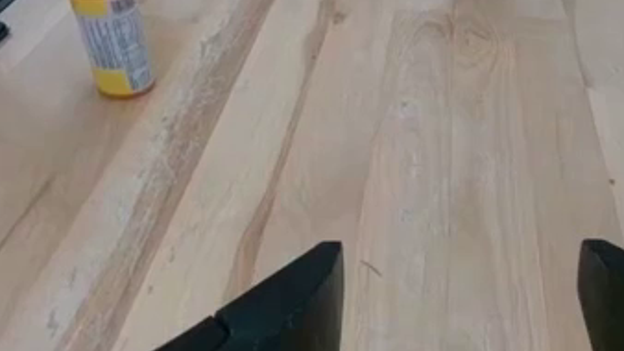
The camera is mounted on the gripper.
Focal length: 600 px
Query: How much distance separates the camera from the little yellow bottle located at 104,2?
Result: approx. 13.5 inches
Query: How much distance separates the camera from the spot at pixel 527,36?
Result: approx. 17.3 inches
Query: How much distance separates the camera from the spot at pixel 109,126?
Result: approx. 14.5 inches
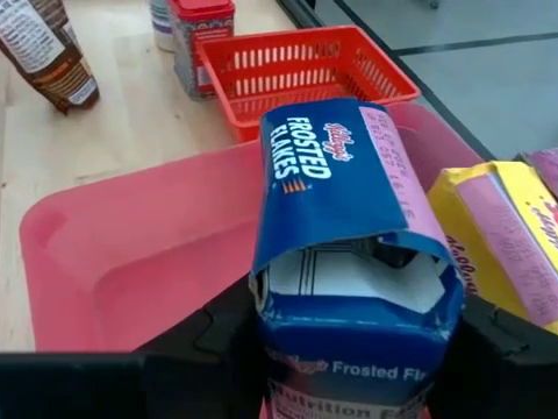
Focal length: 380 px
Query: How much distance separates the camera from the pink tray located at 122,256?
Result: approx. 9.5 inches
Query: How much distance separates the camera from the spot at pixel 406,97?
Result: approx. 10.9 inches
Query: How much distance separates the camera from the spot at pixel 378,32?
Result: approx. 88.7 inches
